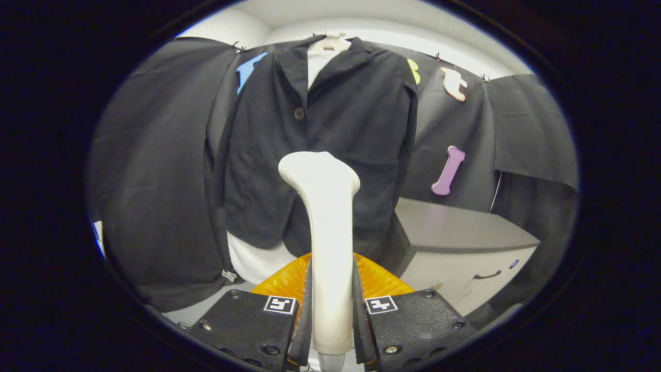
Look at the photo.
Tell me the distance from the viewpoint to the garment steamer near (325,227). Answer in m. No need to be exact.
approx. 0.13m
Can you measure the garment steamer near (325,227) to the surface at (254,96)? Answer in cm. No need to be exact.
approx. 36cm
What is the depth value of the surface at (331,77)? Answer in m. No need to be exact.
approx. 0.26m
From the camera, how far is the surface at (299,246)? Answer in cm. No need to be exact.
approx. 30cm
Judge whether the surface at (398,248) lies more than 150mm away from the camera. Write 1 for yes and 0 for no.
1
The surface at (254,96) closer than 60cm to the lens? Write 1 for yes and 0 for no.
1
